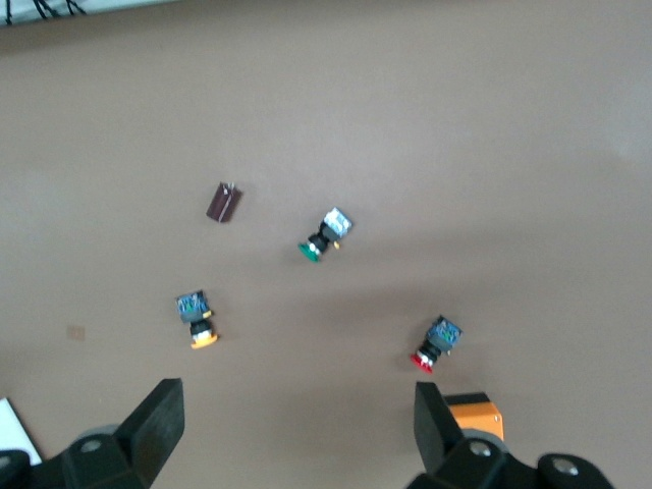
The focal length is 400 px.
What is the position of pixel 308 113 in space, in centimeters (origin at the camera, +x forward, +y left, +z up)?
(55.0, 2.9, 18.5)

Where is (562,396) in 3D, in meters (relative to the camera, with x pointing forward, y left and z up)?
(0.581, -0.348, -0.224)

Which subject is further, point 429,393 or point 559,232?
point 559,232

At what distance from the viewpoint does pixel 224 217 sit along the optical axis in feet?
1.836

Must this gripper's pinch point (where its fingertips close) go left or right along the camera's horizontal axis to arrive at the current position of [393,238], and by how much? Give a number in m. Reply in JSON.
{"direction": "right", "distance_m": 0.104}

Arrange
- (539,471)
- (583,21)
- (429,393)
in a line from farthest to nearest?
(583,21) → (429,393) → (539,471)

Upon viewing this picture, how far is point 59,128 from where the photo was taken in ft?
1.886

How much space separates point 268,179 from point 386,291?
0.235m

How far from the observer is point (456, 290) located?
570 mm

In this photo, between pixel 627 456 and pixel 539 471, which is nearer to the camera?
pixel 539 471

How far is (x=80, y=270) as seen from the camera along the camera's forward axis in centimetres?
60.1

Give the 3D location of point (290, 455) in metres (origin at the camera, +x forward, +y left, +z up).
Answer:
(0.620, 0.060, -0.332)

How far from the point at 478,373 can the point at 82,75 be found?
724mm

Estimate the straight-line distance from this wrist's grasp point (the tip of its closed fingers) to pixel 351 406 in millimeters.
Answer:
480

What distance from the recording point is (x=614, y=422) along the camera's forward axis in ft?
1.907

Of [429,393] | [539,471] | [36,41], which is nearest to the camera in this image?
[539,471]

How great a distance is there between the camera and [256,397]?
2.003 ft

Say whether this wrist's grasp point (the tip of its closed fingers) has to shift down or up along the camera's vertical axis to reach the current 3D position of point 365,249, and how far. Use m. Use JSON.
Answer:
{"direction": "up", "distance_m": 0.055}

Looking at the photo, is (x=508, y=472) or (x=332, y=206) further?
(x=332, y=206)

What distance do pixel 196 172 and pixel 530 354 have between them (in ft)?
1.824

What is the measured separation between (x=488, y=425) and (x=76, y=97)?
0.742 metres

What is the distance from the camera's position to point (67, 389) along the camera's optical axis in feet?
2.061

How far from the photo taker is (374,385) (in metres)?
0.596

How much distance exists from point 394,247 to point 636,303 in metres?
0.353

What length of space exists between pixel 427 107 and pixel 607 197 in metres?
0.279

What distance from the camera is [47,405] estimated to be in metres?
0.634

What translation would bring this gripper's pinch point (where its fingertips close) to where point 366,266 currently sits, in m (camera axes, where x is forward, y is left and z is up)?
(0.410, -0.065, 0.030)
